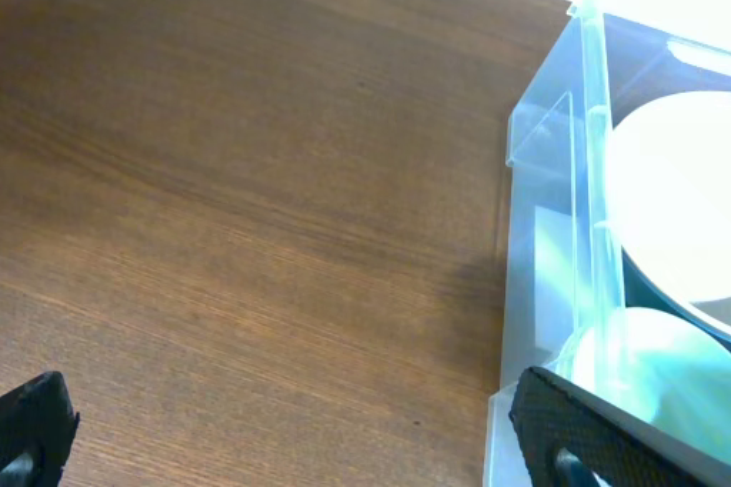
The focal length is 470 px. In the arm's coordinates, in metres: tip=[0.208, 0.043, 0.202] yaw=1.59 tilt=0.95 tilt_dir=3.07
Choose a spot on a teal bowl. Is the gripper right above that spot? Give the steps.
Teal bowl: at (667, 366)
Going straight down, the gripper lands at: (250, 448)
Error right in the image ≈ 0.269 m
Error up in the image ≈ 0.050 m
Image right, in the arm's axes = (cos(yaw), sin(yaw)) = (cos(1.59), sin(1.59)) = (-0.019, 1.000)
Image up, in the arm's axes = (-sin(yaw), cos(yaw)) = (-1.000, -0.019)
Move = error right × image right + error up × image up = 0.269 × (-0.019, 1.000) + 0.050 × (-1.000, -0.019) = (-0.055, 0.268) m
Goal = tip + move = (0.208, 0.043) + (-0.055, 0.268) = (0.153, 0.311) m
Distance to move = √((-0.055)² + 0.268²) = 0.274 m
Lined up (within 0.02 m)? 0.274 ≥ 0.02, so no
